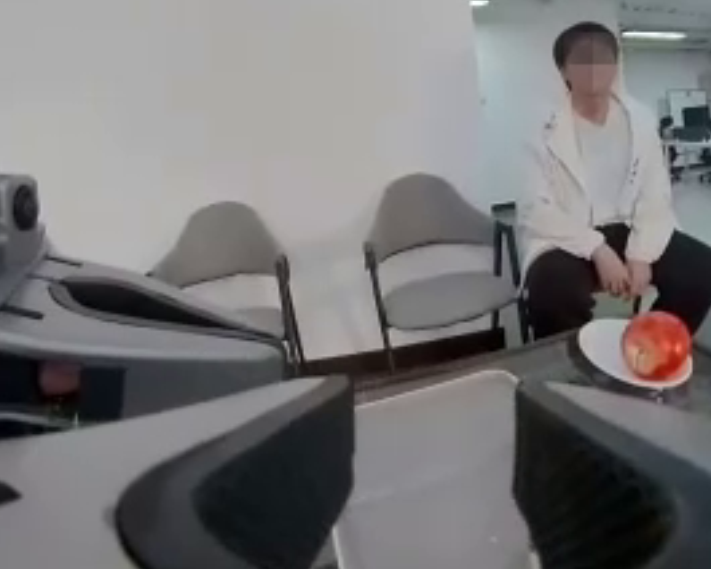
straight-line distance the spot at pixel (664, 60) to the spot at pixel (572, 106) (m) = 5.46
depth order the spot at pixel (401, 275) vs the spot at pixel (650, 122) - farther = spot at pixel (401, 275)
the spot at pixel (315, 146) camera range (m) = 1.47
estimated depth of the spot at pixel (664, 60) (m) = 4.14
less depth (the spot at pixel (253, 363) vs the spot at pixel (572, 106)) = spot at pixel (253, 363)
viewer distance to the spot at pixel (435, 173) (m) = 1.52
